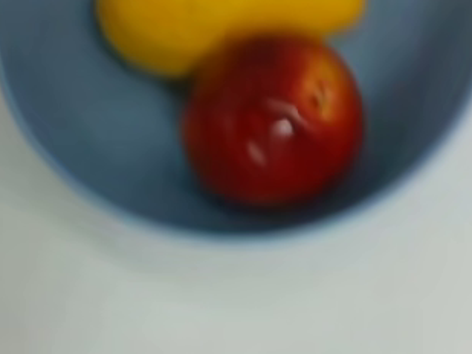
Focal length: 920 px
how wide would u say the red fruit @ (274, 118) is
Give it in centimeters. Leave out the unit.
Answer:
7.2
